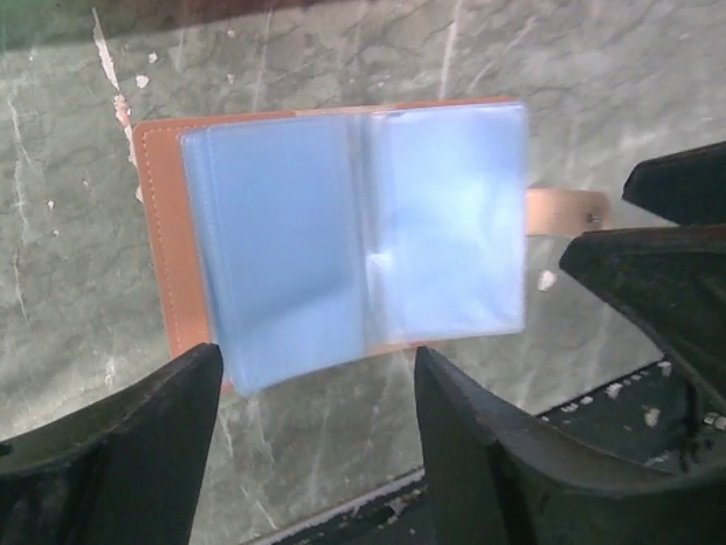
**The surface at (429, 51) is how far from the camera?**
That's 224mm.

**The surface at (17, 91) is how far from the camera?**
That's 168mm.

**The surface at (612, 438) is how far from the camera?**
That's 315mm.

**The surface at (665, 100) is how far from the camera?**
That's 283mm.

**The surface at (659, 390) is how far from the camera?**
That's 324mm.

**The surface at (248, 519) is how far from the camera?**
That's 230mm.

